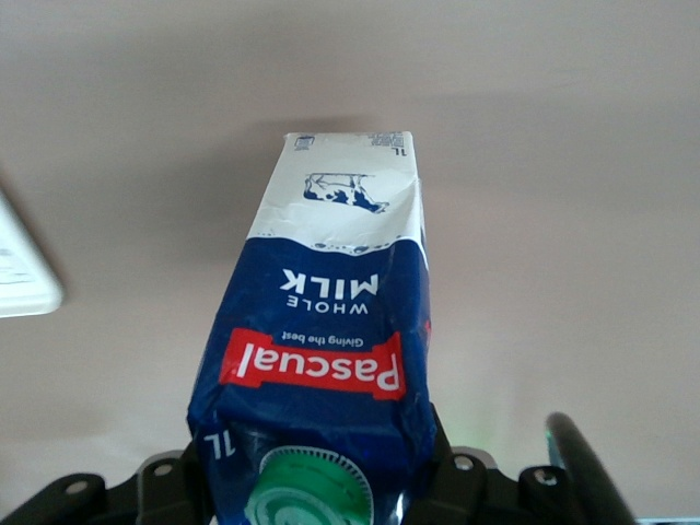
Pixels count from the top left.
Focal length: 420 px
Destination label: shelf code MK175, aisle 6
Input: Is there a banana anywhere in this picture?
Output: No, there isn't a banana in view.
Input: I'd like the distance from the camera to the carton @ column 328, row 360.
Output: 11.1 cm.
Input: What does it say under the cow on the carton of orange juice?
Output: It's whole milk, not orange juice.
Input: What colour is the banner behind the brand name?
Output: The banner behind the brand name is red.
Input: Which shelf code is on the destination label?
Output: MK175
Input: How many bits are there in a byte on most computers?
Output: Eight bits
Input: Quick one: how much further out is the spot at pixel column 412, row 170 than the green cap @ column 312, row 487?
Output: 11.3 cm.
